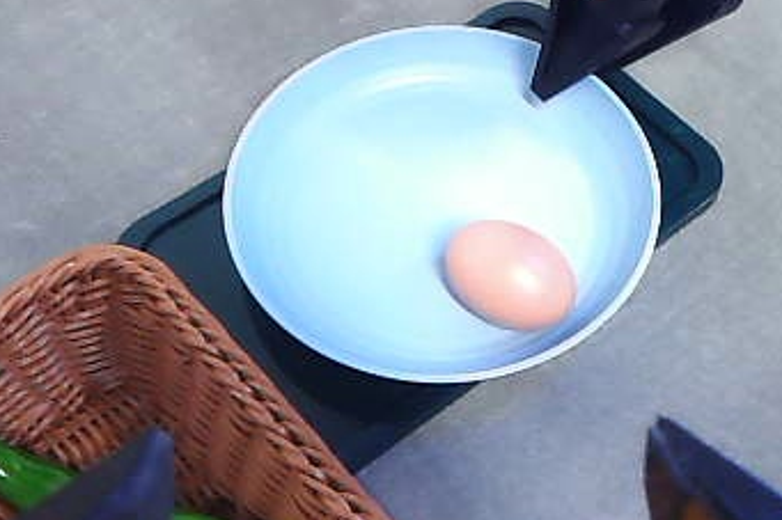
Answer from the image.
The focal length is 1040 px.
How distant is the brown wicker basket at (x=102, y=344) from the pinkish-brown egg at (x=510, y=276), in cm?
17.9
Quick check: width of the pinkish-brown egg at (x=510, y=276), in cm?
6.5
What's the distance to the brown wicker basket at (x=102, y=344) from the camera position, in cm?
44.3
